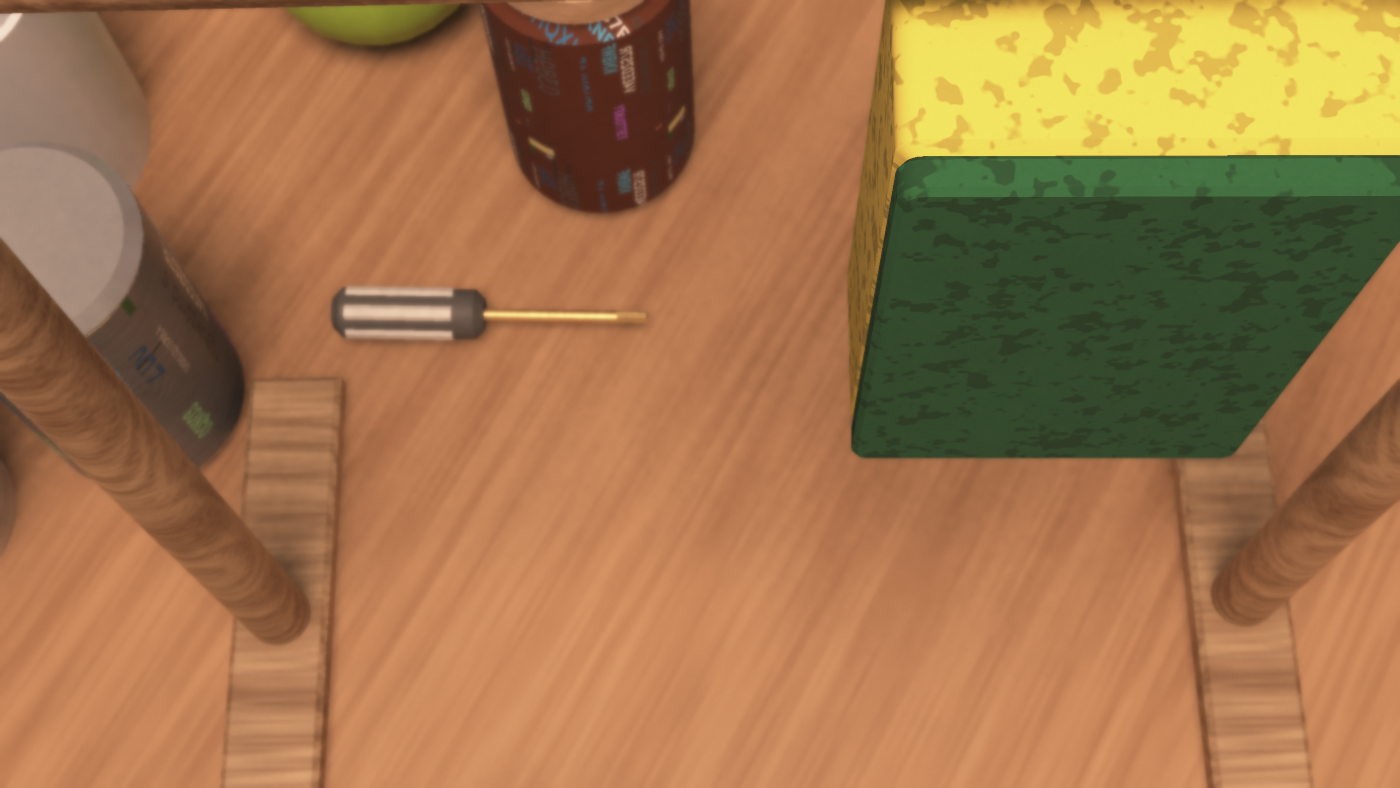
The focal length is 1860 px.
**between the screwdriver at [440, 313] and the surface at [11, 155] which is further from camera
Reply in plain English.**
The screwdriver at [440, 313] is more distant.

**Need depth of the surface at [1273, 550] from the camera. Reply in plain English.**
About 51 centimetres.

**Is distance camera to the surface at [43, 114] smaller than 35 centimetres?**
no

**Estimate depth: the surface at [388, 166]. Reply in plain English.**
Somewhere near 65 centimetres.

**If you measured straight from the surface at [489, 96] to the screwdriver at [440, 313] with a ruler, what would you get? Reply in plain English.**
Close to 9 centimetres.

